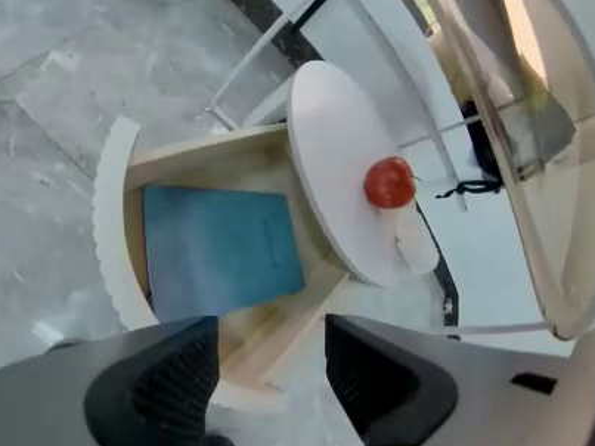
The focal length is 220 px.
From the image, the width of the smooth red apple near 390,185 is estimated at 7.5 cm.
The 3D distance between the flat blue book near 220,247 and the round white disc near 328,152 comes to 19.3 cm.
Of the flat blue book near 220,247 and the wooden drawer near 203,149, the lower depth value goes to the wooden drawer.
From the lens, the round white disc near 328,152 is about 30.0 cm away.
